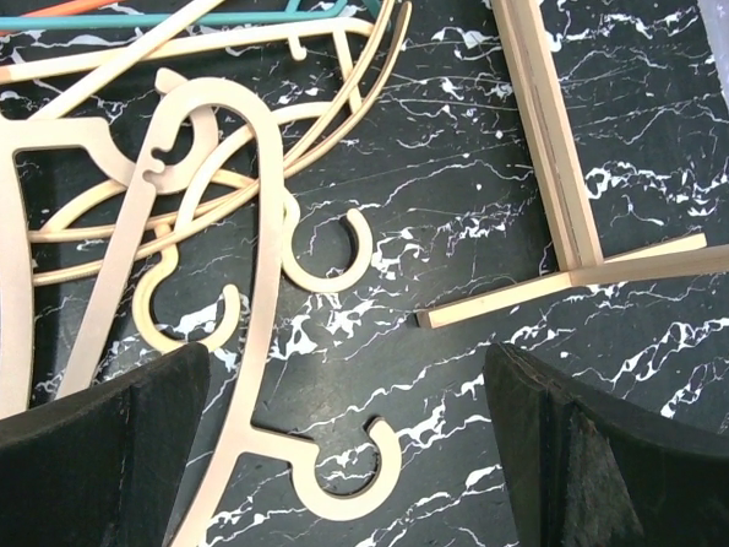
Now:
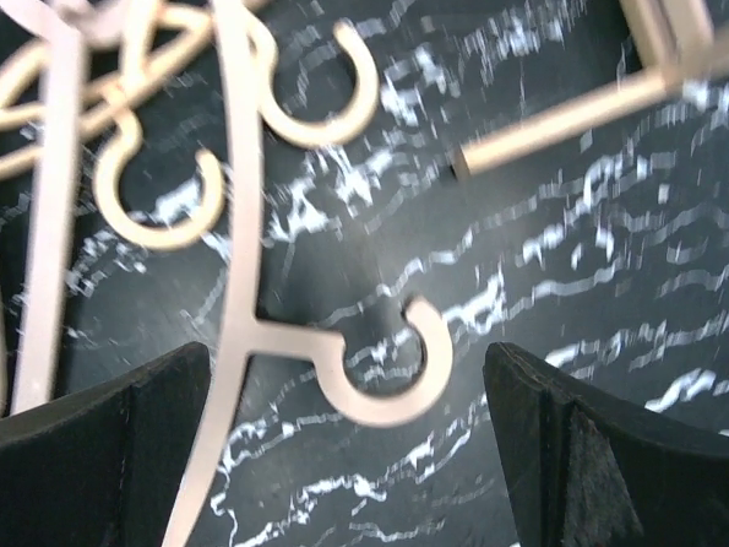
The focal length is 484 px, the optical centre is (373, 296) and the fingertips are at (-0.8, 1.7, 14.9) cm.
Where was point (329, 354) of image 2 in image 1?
[305, 456]
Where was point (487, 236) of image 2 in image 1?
[436, 375]
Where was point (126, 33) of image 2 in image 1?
[188, 189]
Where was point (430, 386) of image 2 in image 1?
[379, 489]
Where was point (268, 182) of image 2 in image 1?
[276, 313]
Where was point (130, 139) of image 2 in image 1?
[169, 265]
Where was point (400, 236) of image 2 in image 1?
[371, 367]
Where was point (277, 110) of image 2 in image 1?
[293, 260]
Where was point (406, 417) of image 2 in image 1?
[357, 514]
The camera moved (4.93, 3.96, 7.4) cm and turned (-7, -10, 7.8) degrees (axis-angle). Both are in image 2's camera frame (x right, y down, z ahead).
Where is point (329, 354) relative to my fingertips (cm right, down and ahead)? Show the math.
In image 1: (305, 456)
Lens distortion: small
Corrected for the turn = (305, 456) rotated by (7, 10, -7.8) degrees = (408, 394)
Disparity in x = 408 - 329 = 79 px
Pixels from centre = 408 - 373 = 35 px
Depth = (focal length * move right - pixels from centre * move ahead) / disparity = (484 * 4.93 - 35 * 7.4) / 79 = (2386.12 - 259) / 79 = 2127.12 / 79 = 26.9 cm
Right of the camera = (x - centre x) * depth / focal length = (329 - 373) * 26.9 / 484 = -2.4 cm
Down from the camera = (y - centre y) * depth / focal length = (354 - 296) * 26.9 / 484 = 3.2 cm
Offset = (right, down, depth) - fingertips = (-2.4, 3.2, 26.9) - (-0.8, 1.7, 14.9) = (-1.6, 1.5, 12.0) cm
Between the fingers? no
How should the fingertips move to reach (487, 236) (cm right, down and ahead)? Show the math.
In image 1: (436, 375)
Lens distortion: small
Corrected for the turn = (436, 375) rotated by (7, 10, -7.8) degrees = (530, 302)
Disparity in y = 302 - 236 = 66 px
Pixels from centre = 302 - 296 = 6 px
Depth = (focal length * move down - pixels from centre * move ahead) / disparity = (484 * 3.96 - 6 * 7.4) / 66 = (1916.64 - 44.4) / 66 = 1872.24 / 66 = 28.4 cm
Right of the camera = (x - centre x) * depth / focal length = (487 - 373) * 28.4 / 484 = 6.7 cm
Down from the camera = (y - centre y) * depth / focal length = (236 - 296) * 28.4 / 484 = -3.5 cm
Offset = (right, down, depth) - fingertips = (6.7, -3.5, 28.4) - (-0.8, 1.7, 14.9) = (7.5, -5.2, 13.5) cm
Between the fingers? no
